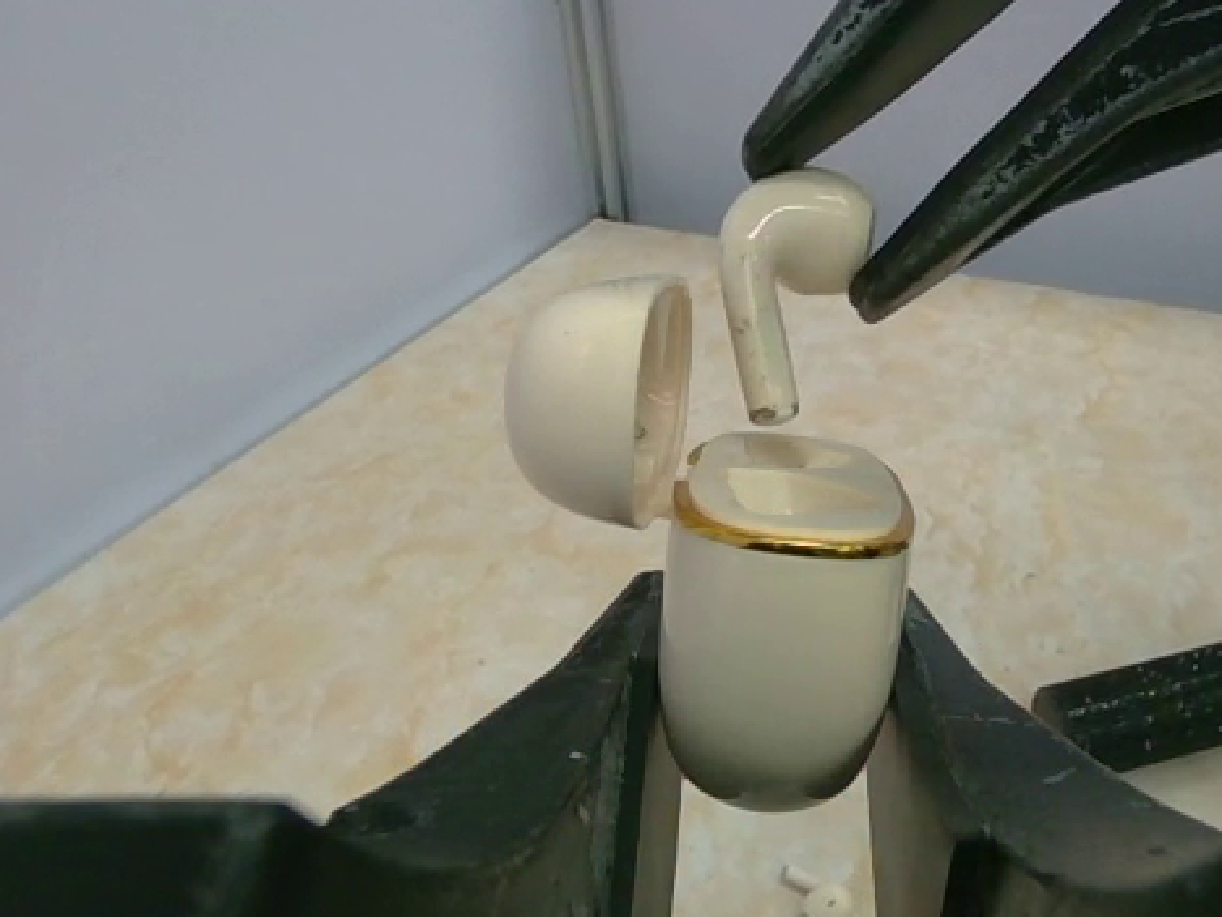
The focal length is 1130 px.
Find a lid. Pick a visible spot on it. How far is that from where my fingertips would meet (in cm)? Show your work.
Where the fingertips would meet: pixel (770, 612), depth ≈ 14.9 cm
Lid: pixel (601, 348), depth ≈ 9.3 cm
Forward = object depth - fingertip depth = 9.3 - 14.9 = -5.6 cm
Right of the fingertips ≈ -1.4 cm
Down from the fingertips ≈ -2.9 cm
Distance = √(forward² + right² + down²) = √((-5.6)² + (-1.4)² + (-2.9)²) = 6.5 cm
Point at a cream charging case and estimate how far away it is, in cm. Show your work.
Position in the image: (787, 505)
Edge pixels: (607, 283), (862, 760)
Size in the image = √((862 - 607)² + (760 - 283)²) = 541 px
True size ≈ 4.7 cm
Depth = focal length × true size / size in the image = 1130 × 4.7 / 541 = 9.8 cm
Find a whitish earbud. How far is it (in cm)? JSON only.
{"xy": [802, 215], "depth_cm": 12.9}
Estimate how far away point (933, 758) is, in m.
0.088
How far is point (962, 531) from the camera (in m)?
0.577
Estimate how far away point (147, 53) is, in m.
0.603
